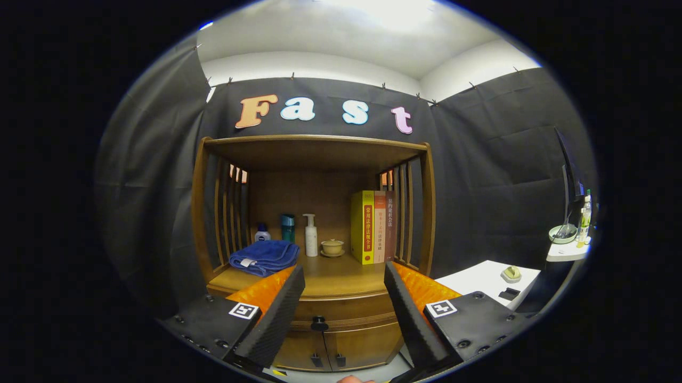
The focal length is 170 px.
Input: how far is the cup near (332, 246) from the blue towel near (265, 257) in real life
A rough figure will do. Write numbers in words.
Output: Twenty-six centimetres.
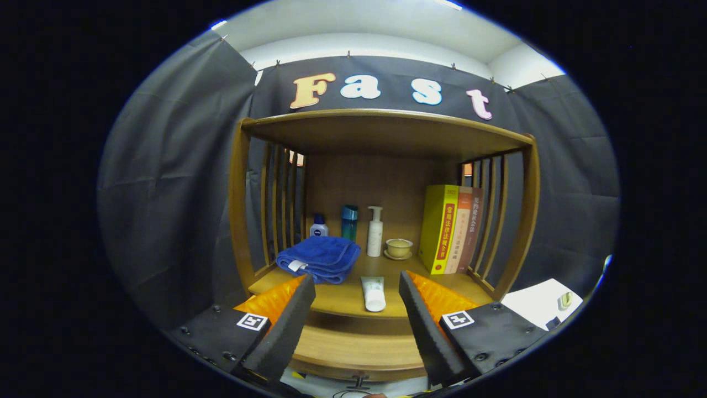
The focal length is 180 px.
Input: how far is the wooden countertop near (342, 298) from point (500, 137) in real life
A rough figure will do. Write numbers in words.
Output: Fifty-five centimetres.
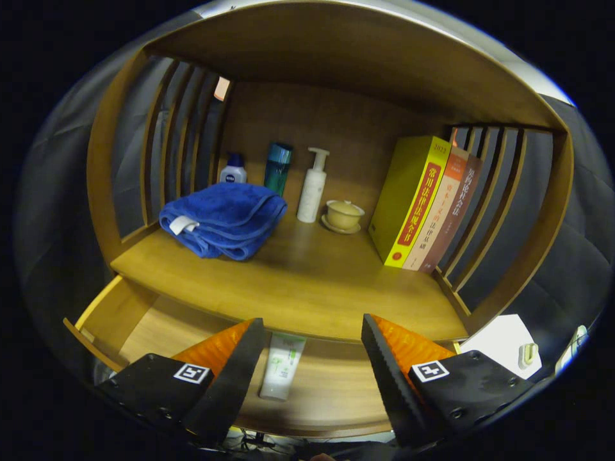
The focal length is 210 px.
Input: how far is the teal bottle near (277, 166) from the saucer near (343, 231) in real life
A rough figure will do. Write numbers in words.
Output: Twenty-two centimetres.
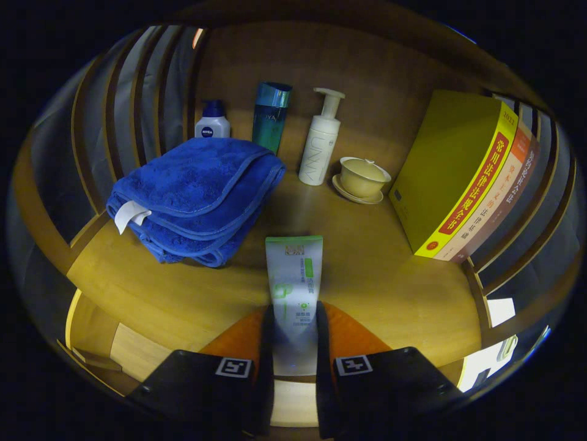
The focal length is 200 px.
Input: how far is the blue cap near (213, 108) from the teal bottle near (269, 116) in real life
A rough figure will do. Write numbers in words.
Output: Twelve centimetres.
